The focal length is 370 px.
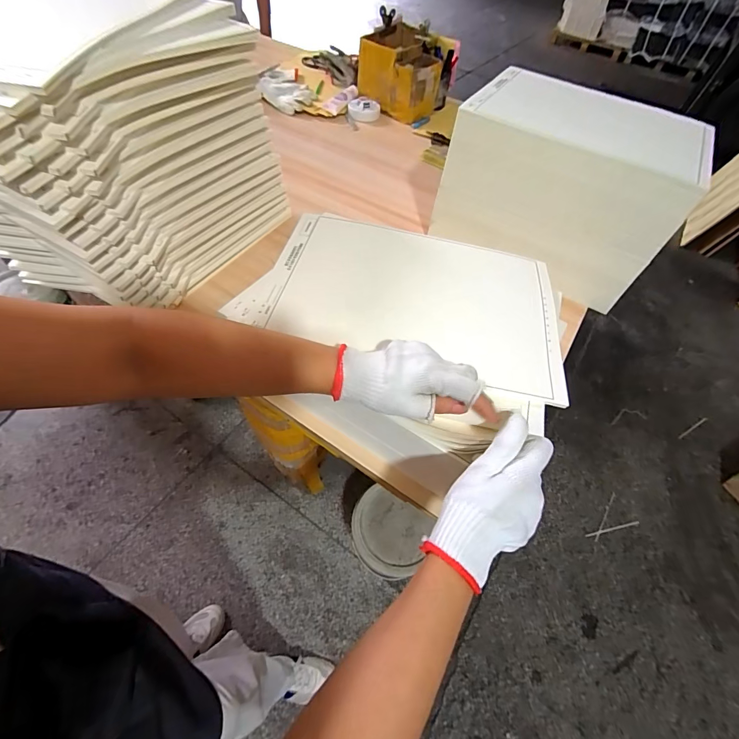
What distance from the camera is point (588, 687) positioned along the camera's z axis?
40.15 inches

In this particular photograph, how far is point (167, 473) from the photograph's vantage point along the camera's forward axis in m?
1.30

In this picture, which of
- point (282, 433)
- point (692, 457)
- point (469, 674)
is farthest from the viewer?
point (692, 457)

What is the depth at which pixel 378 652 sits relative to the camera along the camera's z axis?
27.1 centimetres

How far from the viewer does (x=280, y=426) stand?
759 millimetres

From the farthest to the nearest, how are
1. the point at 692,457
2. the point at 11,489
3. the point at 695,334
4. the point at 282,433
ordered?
the point at 695,334 → the point at 692,457 → the point at 11,489 → the point at 282,433

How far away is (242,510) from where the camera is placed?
48.95 inches

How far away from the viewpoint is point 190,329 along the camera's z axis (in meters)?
0.33

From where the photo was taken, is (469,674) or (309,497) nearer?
(469,674)

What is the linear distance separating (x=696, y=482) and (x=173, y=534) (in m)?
1.86

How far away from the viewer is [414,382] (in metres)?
0.35

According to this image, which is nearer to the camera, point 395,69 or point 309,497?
point 395,69

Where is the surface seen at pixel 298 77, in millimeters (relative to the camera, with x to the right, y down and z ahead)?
(-227, -928, 1178)

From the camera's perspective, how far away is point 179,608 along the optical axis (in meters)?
1.07

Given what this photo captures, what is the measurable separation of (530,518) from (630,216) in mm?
516

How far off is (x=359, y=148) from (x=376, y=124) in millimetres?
138

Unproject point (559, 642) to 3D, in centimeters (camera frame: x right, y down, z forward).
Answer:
(55.4, 79.5, 107.8)

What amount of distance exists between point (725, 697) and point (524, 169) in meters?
1.50

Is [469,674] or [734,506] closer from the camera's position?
[469,674]

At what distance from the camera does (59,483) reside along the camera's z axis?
123.8 cm

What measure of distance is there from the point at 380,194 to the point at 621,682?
1.46 metres

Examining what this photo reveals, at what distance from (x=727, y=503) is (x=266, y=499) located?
5.411ft

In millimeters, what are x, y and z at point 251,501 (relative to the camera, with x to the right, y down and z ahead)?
(-402, 450, 1259)
